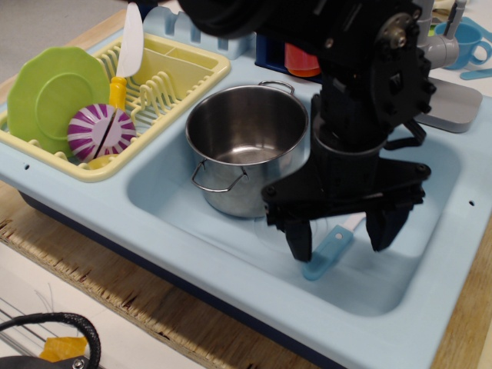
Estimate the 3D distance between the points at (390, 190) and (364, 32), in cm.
13.5
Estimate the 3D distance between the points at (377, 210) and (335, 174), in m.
0.071
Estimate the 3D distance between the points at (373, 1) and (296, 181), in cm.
13.1
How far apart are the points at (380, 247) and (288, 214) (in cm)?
7.8
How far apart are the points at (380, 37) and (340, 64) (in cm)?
4.5
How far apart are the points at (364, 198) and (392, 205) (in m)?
0.017
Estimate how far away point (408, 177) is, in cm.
28.1
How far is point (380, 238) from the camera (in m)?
0.318
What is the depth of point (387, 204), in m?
0.292
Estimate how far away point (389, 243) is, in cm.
31.8
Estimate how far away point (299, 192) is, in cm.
28.1
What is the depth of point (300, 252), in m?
0.311
